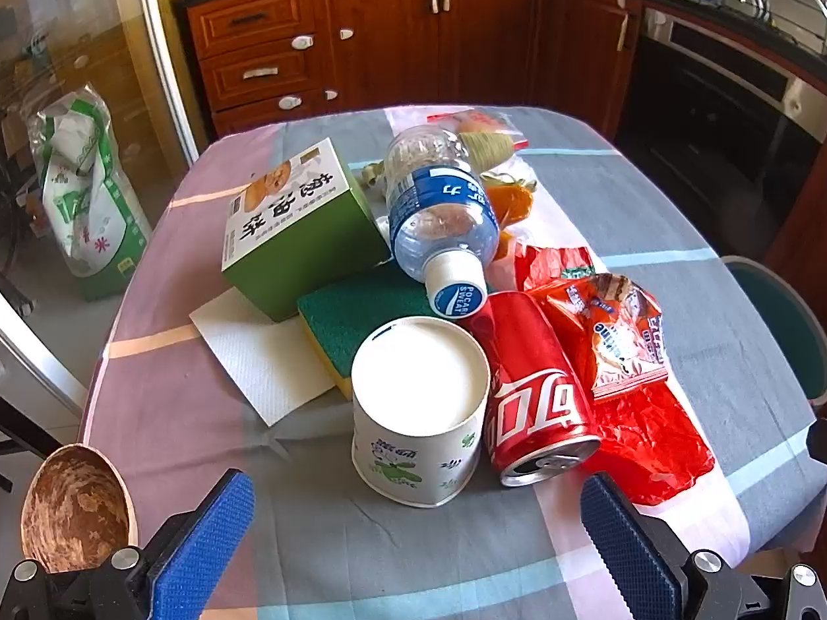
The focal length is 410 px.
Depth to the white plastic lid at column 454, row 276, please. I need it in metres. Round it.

Its depth is about 0.19 metres.

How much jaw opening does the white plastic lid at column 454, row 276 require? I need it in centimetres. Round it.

Looks like 3 centimetres.

